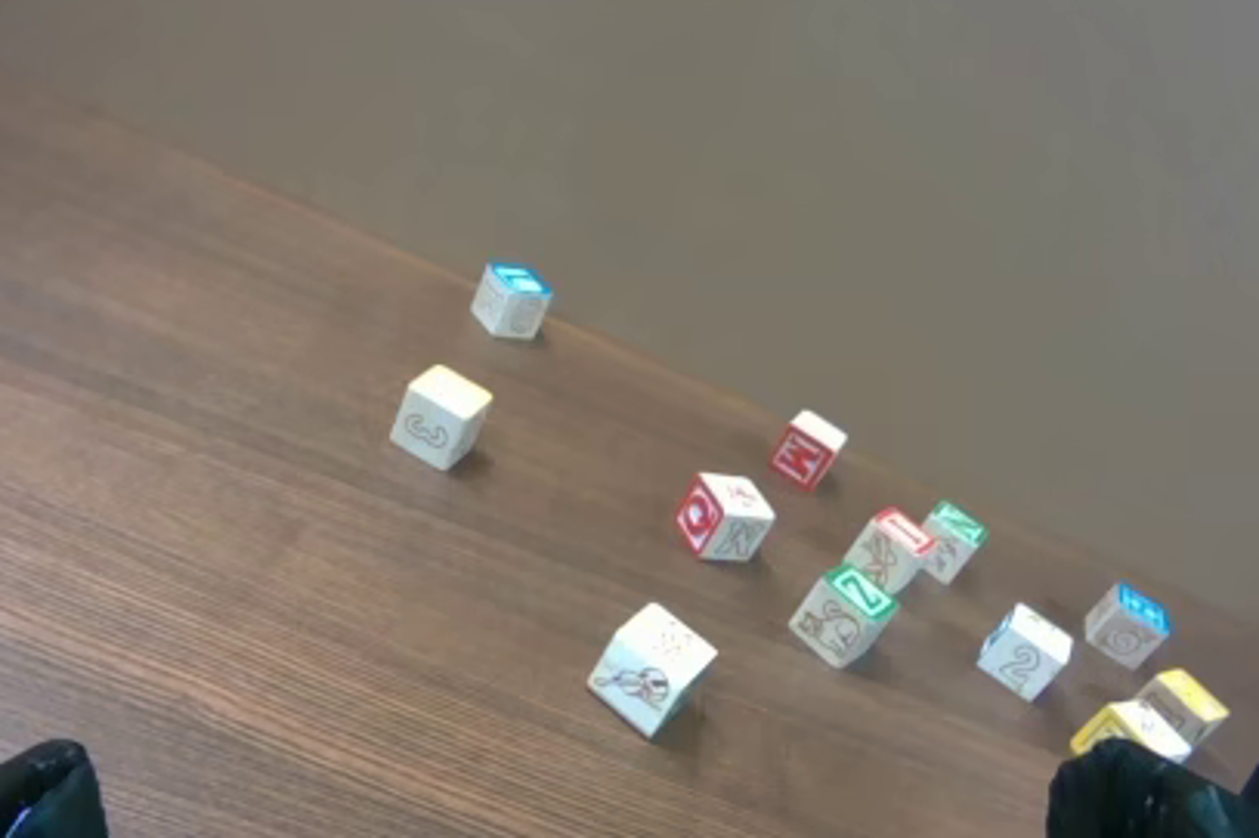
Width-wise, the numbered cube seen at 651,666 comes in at 3.1 cm.
